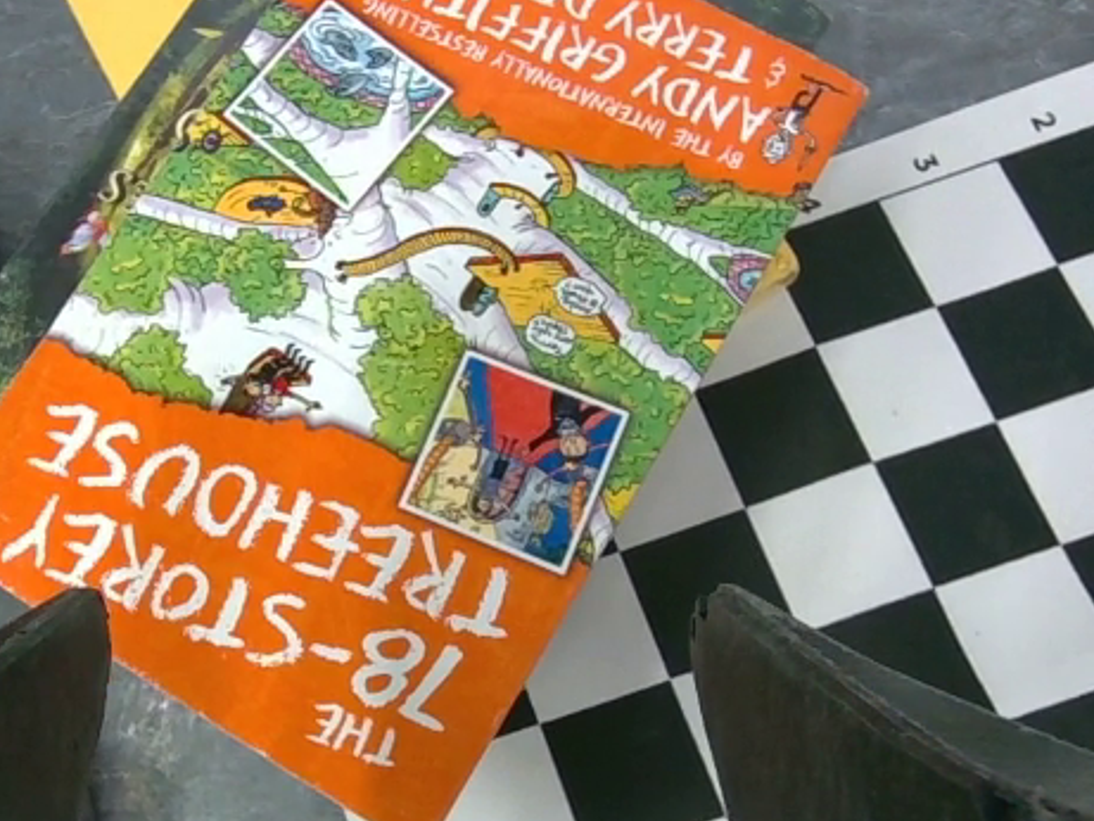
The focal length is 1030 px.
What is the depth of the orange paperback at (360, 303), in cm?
23.2
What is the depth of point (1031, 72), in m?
0.310
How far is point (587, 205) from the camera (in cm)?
23.0
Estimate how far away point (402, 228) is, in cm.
23.0
